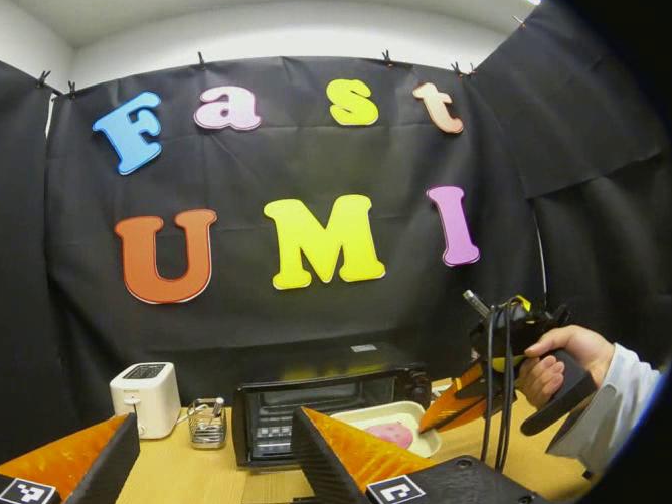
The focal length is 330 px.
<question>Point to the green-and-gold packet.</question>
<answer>Not in this picture.</answer>
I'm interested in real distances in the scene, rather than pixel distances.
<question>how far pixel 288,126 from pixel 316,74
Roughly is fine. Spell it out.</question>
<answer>Thirty-two centimetres.</answer>
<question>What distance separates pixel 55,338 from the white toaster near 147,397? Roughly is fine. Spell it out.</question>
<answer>Forty-eight centimetres.</answer>
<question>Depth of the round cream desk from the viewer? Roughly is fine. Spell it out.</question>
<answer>Not found.</answer>
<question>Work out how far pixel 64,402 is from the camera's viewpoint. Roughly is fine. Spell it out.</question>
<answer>Sixty centimetres.</answer>
